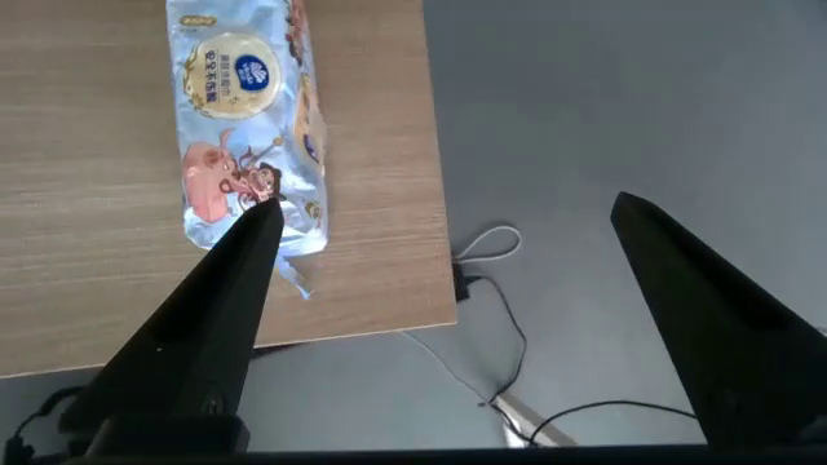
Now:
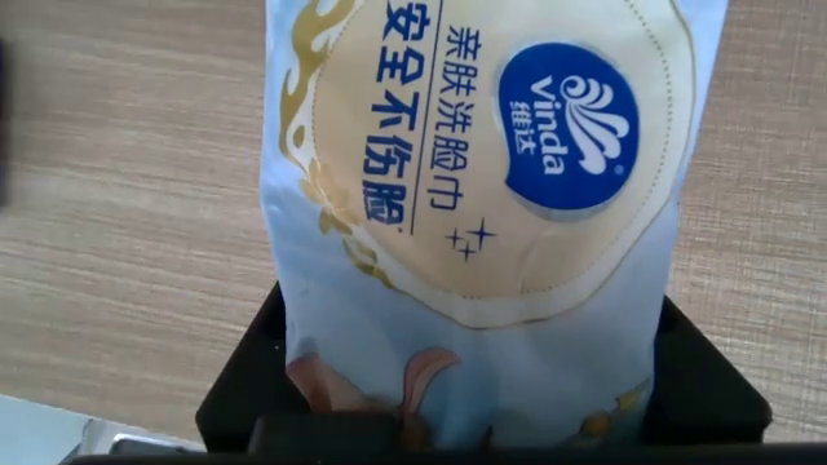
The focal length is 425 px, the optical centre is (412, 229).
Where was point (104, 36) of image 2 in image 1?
out of view
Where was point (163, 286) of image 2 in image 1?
[29, 264]
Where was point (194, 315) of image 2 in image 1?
[60, 278]
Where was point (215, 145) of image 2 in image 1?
[54, 160]
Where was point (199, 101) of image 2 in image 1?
[35, 133]
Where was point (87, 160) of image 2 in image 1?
out of view
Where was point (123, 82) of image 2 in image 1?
out of view
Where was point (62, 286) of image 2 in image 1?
out of view
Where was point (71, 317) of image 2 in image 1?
out of view
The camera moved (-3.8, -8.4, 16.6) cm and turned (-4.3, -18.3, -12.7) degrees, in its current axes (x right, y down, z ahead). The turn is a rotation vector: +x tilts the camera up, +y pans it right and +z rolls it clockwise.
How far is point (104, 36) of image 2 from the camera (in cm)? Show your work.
Same point in image 1: out of view, so can't triangulate
Estimated depth ≈ 24.0 cm
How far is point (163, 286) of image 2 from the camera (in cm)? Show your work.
Same point in image 1: (29, 264)
Lens distortion: small
Corrected for the turn = (29, 264) rotated by (4.3, 18.3, 12.7) degrees = (228, 173)
Parallax in y = 173 - 286 = -113 px
Pixels from centre = 173 - 229 = -56 px
Depth = (focal length · move down - pixels from centre · move ahead) / parallax = (425 · (-8.4) - (-56) · 16.6) / (-113) = (-3570 - (-929.6)) / (-113) = -2640.4 / (-113) = 23.4 cm
